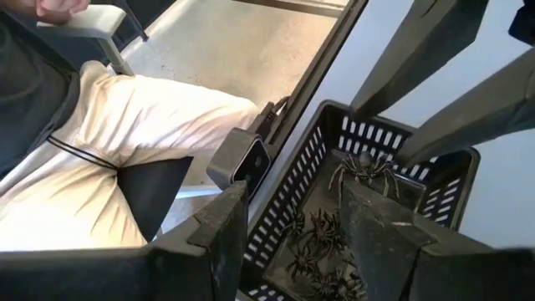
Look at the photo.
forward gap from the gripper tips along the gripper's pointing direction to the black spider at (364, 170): 0.115 m
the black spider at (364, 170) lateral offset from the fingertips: Right by 0.073 m
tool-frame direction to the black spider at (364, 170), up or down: Down
